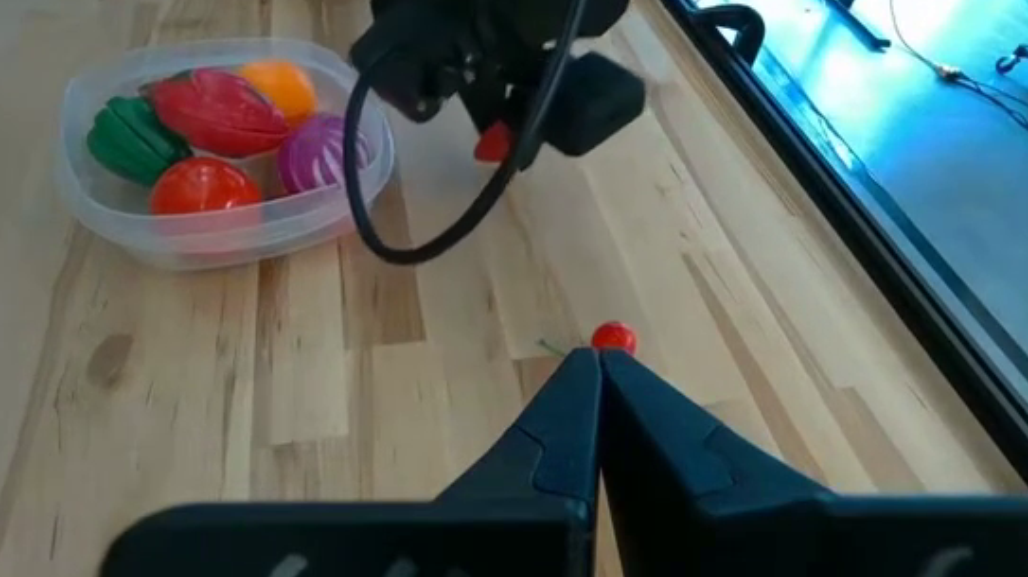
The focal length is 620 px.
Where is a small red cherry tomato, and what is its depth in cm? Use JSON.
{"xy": [606, 332], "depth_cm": 35.5}
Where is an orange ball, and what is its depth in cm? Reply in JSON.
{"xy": [283, 84], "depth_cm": 38.8}
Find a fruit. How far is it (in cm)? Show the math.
Position in the image: (137, 146)
Endpoints: (107, 167), (158, 119)
Apparent size = √((158 - 107)² + (167 - 119)²) = 70 px
Physical size ≈ 3.9 cm
Depth = focal length · physical size / apparent size = 620 · 3.9 / 70 = 34.5 cm
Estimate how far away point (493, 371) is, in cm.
33.8
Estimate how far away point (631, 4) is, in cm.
70.1
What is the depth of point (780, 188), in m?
0.510
